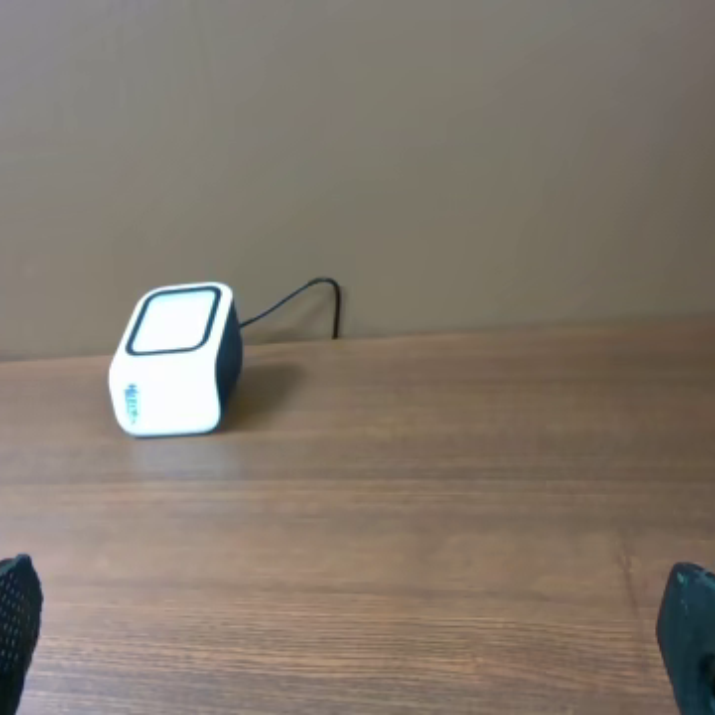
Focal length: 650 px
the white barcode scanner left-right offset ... left: 13.6 centimetres
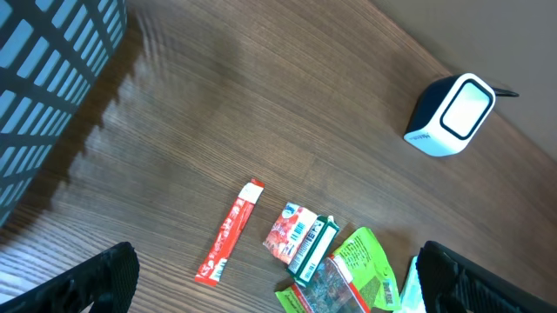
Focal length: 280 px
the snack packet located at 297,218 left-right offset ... right: 2.4 centimetres
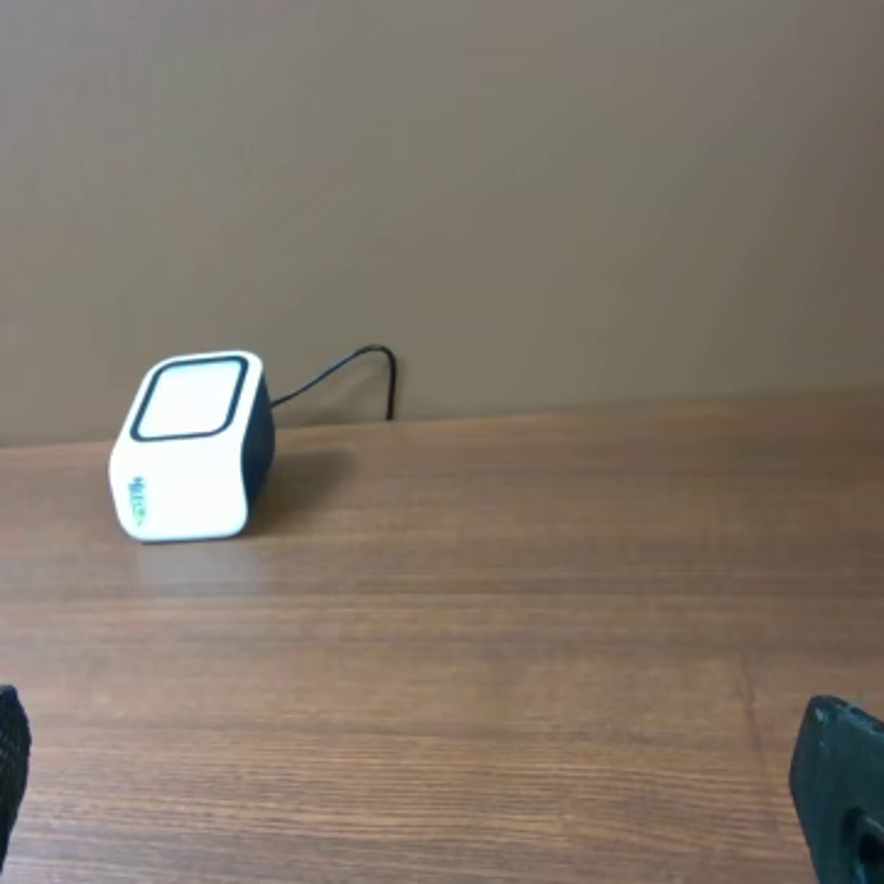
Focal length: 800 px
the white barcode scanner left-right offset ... left: 13.7 centimetres
